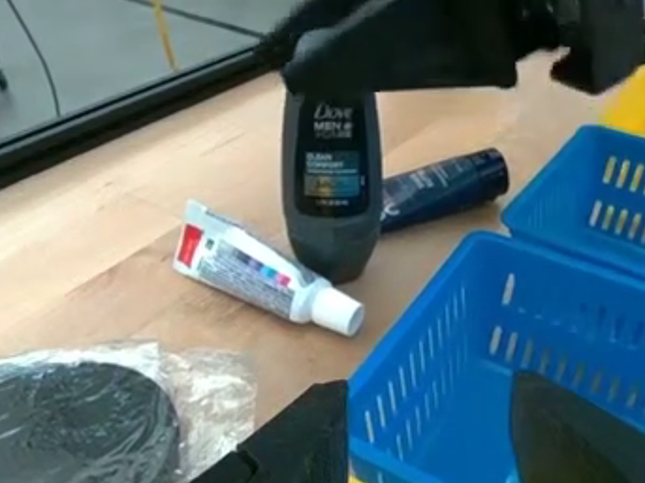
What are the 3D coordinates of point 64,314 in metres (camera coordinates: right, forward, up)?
(-0.118, 0.288, -0.034)

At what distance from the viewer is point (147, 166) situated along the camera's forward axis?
402mm

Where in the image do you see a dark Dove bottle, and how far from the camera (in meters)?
[326, 179], 0.264 meters

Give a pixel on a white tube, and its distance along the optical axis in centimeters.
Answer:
[266, 279], 27.3 centimeters

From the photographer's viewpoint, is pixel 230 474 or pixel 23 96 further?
pixel 23 96

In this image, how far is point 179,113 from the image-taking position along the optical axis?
0.466 metres

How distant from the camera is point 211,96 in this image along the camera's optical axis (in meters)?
0.489

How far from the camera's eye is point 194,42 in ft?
10.940

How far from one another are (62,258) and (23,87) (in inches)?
111.26

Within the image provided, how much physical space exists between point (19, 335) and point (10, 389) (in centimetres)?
5.7

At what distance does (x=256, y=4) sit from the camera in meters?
3.900

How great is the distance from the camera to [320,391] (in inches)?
3.72

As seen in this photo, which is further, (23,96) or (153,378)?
(23,96)

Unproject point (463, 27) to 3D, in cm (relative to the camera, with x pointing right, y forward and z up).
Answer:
(4.8, 20.8, 7.2)

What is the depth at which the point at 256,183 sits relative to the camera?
382 millimetres

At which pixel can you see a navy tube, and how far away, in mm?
[442, 181], 334 mm

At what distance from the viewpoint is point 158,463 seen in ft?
0.651

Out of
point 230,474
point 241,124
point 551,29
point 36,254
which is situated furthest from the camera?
point 241,124

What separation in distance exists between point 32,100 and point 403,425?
112.46 inches
